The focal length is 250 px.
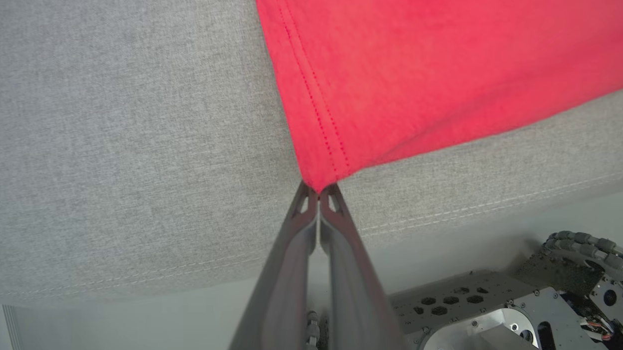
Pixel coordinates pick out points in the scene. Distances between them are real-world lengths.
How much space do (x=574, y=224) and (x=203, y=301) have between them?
0.280 m

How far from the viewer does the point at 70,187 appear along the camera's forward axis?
148mm

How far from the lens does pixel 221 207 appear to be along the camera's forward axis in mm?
154

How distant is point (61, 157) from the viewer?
14.7cm

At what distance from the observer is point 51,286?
0.158m

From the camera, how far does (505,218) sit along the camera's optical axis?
16.9cm

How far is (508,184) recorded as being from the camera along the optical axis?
6.36 inches

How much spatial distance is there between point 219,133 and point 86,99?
8.8 centimetres

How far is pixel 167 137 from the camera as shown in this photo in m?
0.147

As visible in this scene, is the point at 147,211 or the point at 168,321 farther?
the point at 168,321

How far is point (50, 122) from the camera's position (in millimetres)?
146

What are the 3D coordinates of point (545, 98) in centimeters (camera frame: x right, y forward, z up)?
(14.9, 14.9, 4.9)

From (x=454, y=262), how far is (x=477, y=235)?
26mm

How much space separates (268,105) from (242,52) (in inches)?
1.42

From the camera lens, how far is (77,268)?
0.155 meters

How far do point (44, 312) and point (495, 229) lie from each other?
33.2 centimetres

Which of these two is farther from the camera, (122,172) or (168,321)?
(168,321)

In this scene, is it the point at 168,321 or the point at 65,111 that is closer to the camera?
the point at 65,111

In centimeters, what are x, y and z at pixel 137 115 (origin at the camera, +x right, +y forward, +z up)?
(-10.7, 14.6, 3.7)

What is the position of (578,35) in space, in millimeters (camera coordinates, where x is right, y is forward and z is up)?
(175, 145, 91)

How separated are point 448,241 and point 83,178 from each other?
9.66 inches
